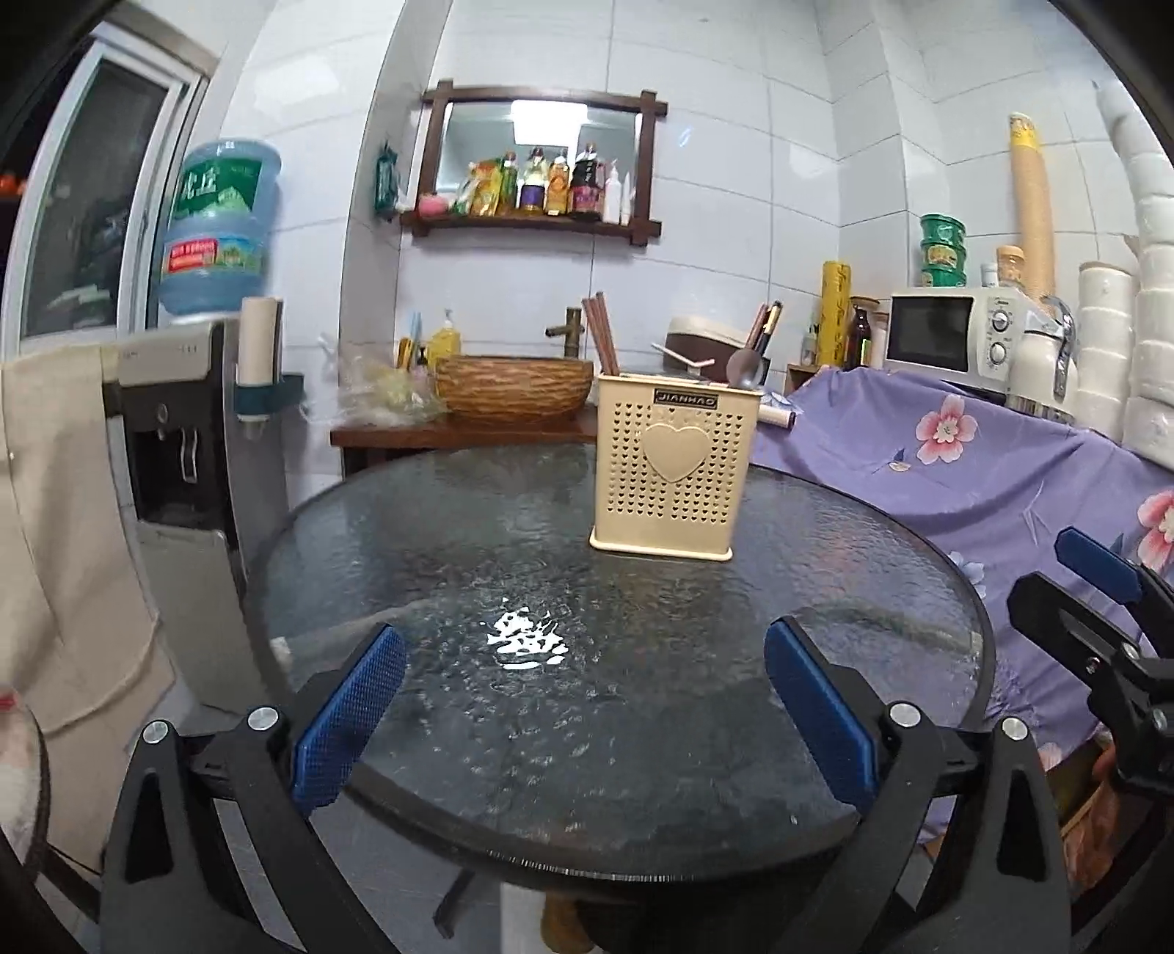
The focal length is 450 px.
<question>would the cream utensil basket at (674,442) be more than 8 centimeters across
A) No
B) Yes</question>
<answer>B) Yes</answer>
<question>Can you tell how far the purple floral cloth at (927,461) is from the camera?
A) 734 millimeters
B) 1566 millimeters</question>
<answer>A) 734 millimeters</answer>
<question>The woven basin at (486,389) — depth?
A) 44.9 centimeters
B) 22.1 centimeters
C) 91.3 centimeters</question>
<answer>C) 91.3 centimeters</answer>
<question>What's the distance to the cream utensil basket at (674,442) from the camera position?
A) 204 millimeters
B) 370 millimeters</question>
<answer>B) 370 millimeters</answer>
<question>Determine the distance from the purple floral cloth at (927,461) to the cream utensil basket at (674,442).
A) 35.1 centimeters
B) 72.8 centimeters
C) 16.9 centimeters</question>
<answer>B) 72.8 centimeters</answer>
